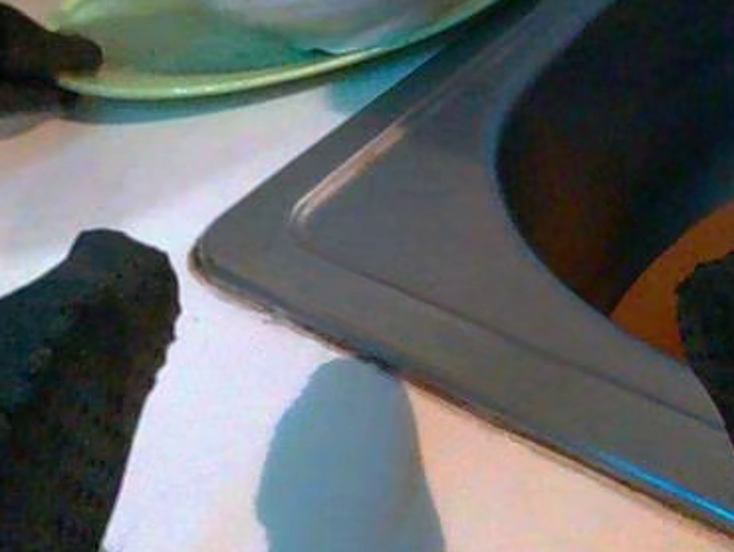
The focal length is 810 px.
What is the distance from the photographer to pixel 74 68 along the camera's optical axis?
0.305 meters

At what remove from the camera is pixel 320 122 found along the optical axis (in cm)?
26.9

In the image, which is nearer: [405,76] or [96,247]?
[96,247]

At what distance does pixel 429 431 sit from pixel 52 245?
0.467 ft

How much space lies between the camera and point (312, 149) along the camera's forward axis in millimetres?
253

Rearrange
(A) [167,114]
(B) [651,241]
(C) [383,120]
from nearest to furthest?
(C) [383,120], (A) [167,114], (B) [651,241]

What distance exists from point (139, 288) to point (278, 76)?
0.204 meters

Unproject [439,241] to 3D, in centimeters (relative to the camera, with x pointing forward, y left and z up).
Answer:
(21.2, -1.9, 0.9)

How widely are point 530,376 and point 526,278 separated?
0.031 meters

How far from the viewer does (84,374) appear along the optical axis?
7.6 centimetres

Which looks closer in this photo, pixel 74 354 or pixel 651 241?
pixel 74 354

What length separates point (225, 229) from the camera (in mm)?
230

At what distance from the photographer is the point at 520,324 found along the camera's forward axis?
0.185 meters

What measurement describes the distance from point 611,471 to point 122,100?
0.237 m

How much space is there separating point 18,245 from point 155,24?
14.7cm

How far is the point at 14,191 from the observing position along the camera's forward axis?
278mm

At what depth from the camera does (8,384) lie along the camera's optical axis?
6.6 centimetres

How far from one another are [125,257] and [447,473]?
93 millimetres

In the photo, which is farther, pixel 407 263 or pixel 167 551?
pixel 407 263

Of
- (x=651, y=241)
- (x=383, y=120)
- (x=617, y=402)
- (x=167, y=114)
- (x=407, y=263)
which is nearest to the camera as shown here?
(x=617, y=402)

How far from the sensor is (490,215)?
0.713 feet

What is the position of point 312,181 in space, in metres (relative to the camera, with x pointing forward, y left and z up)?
(0.241, 0.016, 0.029)

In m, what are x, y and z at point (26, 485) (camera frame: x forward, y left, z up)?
(0.067, 0.028, -0.017)
